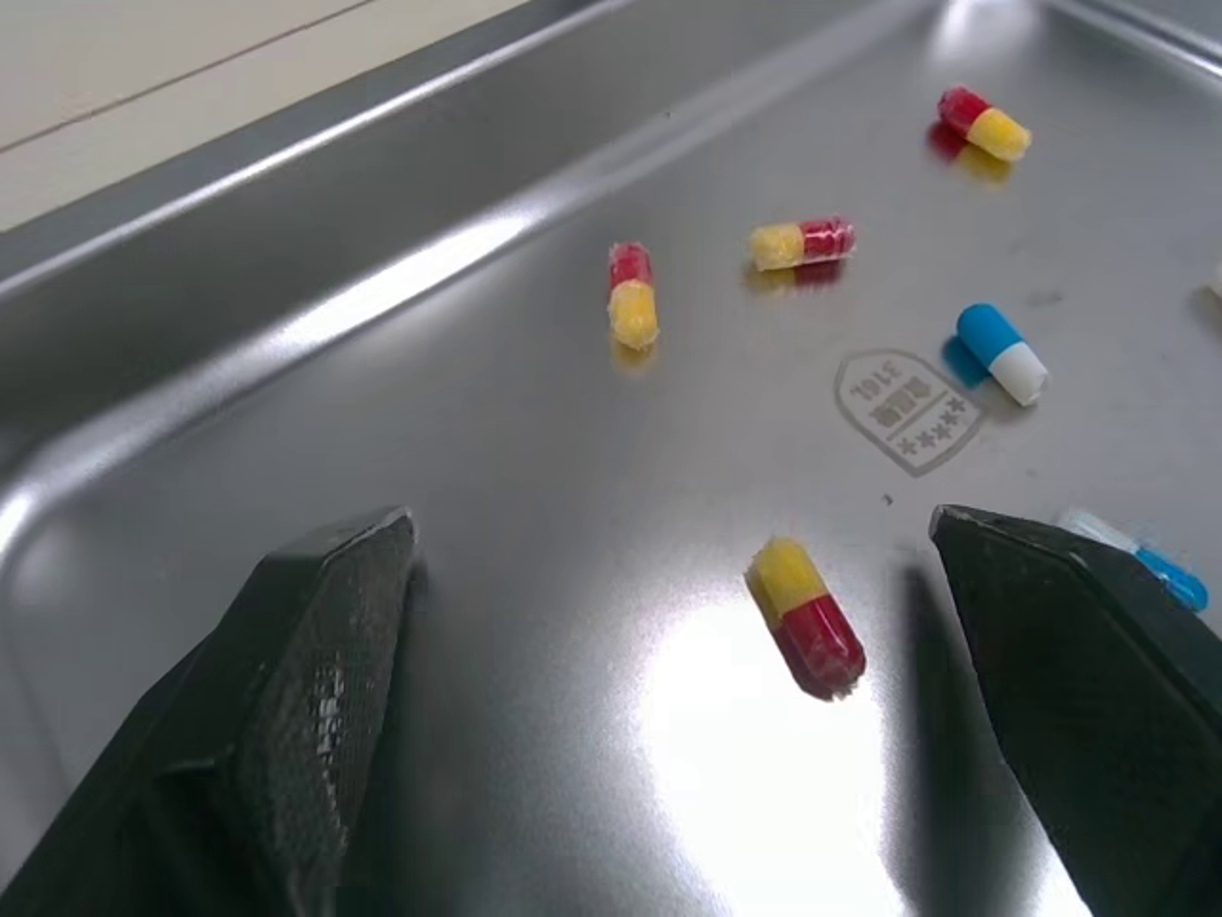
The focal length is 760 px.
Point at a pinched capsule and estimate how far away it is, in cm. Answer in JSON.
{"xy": [783, 247], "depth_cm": 13.3}
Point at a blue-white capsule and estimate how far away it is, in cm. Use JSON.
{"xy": [995, 342], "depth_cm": 12.1}
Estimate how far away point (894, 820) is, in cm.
8.8
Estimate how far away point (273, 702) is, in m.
0.06
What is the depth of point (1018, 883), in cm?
8.5
